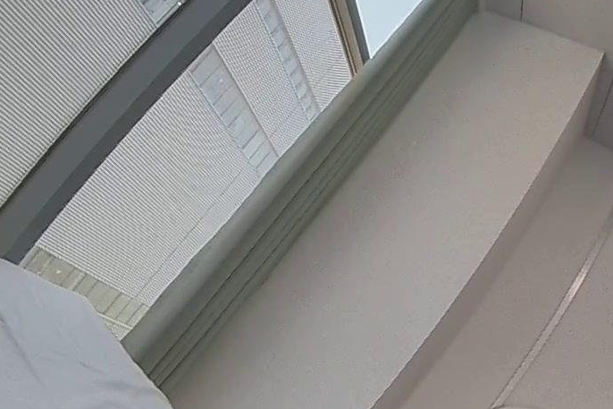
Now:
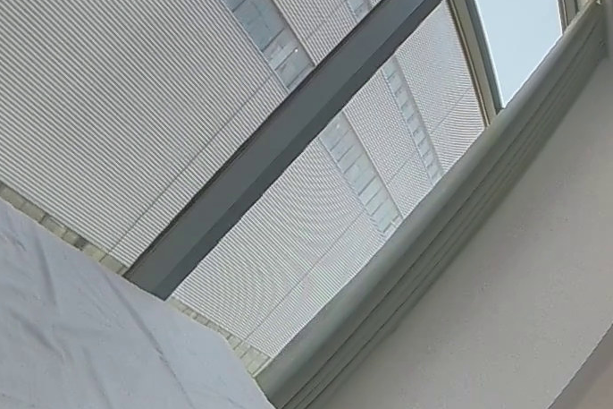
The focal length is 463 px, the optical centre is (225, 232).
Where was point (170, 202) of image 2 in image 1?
[18, 160]
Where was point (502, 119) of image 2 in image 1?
[370, 68]
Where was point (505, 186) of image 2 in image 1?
[372, 136]
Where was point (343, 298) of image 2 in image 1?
[209, 251]
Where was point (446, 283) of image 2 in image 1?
[314, 232]
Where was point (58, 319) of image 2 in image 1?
out of view
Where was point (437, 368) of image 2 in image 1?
[308, 316]
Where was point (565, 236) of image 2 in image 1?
[430, 184]
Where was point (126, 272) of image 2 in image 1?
out of view
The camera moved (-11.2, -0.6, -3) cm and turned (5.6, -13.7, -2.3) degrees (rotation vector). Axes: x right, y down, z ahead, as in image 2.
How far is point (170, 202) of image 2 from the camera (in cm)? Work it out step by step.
In image 1: (18, 160)
Lens distortion: too large to triangulate
Depth by eye ≈ 150.4 cm
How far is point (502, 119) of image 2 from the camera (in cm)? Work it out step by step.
In image 1: (370, 68)
Lens distortion: too large to triangulate
Depth by eye ≈ 188.7 cm
